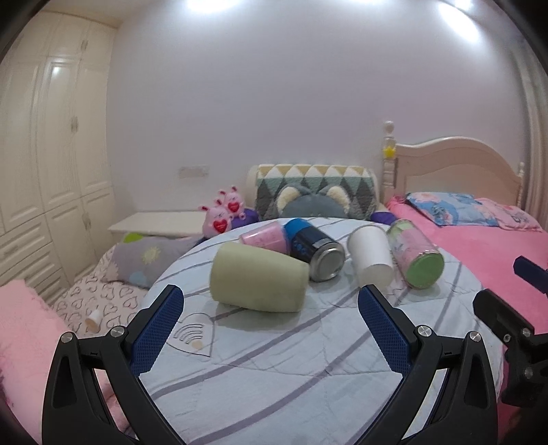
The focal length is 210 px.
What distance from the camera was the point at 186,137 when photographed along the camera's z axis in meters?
1.31

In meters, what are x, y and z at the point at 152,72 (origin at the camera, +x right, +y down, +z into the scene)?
(-0.919, -1.204, 1.144)

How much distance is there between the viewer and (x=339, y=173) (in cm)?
112.1

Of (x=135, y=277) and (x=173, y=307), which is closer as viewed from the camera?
(x=173, y=307)

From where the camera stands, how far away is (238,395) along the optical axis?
0.13 metres

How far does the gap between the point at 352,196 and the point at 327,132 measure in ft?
1.40

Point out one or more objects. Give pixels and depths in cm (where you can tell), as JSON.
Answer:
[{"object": "pale green cup", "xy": [259, 279], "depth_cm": 21.9}, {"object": "white paper cup", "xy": [370, 255], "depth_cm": 25.8}, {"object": "striped light-blue cloth", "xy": [274, 359], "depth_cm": 17.2}, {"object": "pink cup", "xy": [265, 236], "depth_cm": 33.2}, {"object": "white wardrobe", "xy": [51, 154]}]

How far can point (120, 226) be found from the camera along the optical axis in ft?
4.24

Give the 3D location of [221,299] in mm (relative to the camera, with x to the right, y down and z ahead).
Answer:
(-57, 87, 233)

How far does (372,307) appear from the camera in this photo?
3.57 inches

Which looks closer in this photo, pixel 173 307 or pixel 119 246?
pixel 173 307

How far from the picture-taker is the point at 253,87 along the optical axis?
1123 mm

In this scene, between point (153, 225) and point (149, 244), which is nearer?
point (149, 244)

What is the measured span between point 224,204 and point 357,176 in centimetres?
73.4

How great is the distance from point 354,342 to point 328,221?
367 millimetres

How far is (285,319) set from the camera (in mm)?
226

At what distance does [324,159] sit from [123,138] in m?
1.64

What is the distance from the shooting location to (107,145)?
4.705 ft
